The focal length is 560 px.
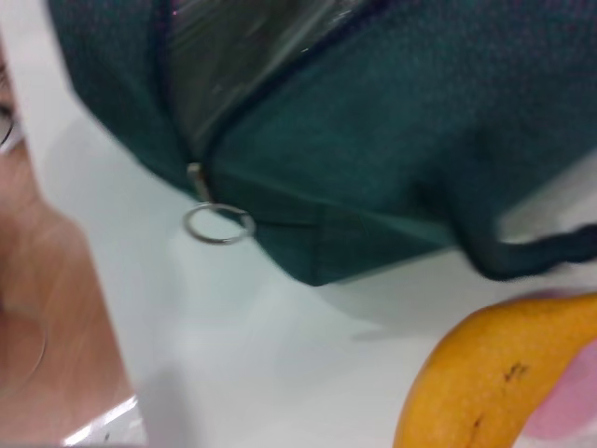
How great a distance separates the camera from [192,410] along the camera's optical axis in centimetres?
32.7

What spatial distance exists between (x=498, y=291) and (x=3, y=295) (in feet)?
3.696

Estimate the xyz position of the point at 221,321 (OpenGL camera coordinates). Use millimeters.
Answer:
(-50, -57, -338)

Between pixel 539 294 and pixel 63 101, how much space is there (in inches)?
14.45

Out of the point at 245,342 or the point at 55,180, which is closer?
the point at 245,342

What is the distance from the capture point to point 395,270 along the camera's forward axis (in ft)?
1.030

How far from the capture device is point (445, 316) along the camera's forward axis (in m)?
0.299

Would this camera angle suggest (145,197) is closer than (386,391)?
No

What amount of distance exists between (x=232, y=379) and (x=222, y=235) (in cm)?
8.7

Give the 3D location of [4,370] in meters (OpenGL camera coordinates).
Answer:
(-0.588, -0.282, -1.116)

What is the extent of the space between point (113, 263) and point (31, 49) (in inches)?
8.92

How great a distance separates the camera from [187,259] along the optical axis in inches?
14.08

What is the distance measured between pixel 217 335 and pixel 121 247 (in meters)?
0.096

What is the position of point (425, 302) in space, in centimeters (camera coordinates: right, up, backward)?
(6.5, -4.1, -30.4)

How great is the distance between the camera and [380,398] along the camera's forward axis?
297 mm

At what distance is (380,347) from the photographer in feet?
1.001

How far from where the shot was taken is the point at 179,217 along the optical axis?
372 millimetres

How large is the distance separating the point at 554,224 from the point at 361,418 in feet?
0.469

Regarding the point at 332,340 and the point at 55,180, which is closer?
the point at 332,340

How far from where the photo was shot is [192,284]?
13.84 inches

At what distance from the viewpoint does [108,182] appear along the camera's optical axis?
0.406 metres
